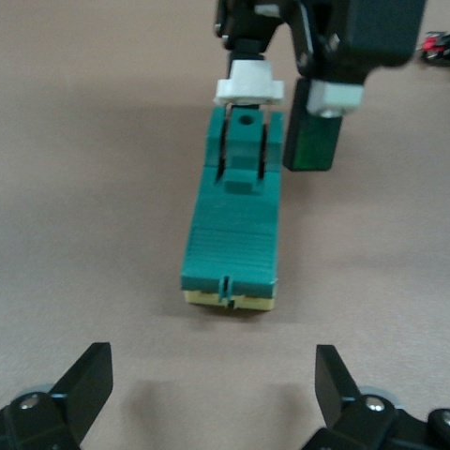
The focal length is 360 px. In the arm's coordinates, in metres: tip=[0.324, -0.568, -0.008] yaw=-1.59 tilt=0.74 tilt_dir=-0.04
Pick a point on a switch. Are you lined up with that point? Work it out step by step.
Switch: pixel (234, 239)
Where the gripper would land if lowered straight down: (213, 366)
Offset right in the picture ≈ 0.010 m
Offset up in the picture ≈ 0.048 m
Picture right, in the arm's axes = (cos(yaw), sin(yaw)) = (cos(-1.59), sin(-1.59)) = (-0.019, -1.000)
Picture up, in the arm's axes = (-sin(yaw), cos(yaw)) = (1.000, -0.019)
Move = offset right × picture right + offset up × picture up = 0.010 × (-0.019, -1.000) + 0.048 × (1.000, -0.019) = (0.048, -0.011) m
Target = tip + move = (0.324, -0.568) + (0.048, -0.011) = (0.372, -0.579) m
Length of the move = √(0.048² + (-0.011)²) = 0.049 m
Lined up (within 0.02 m)? 0.049 ≥ 0.02, so no
